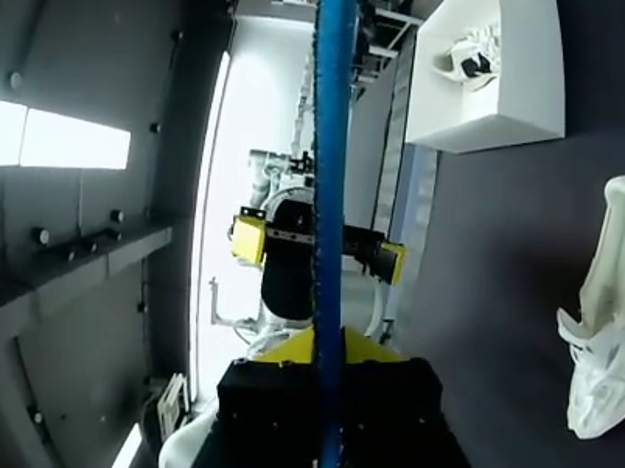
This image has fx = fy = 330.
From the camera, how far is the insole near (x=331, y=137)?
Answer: 0.07 meters
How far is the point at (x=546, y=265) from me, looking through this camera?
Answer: 0.40 meters
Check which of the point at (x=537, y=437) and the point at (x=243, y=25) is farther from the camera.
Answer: The point at (x=243, y=25)
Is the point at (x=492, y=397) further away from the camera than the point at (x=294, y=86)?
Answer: No
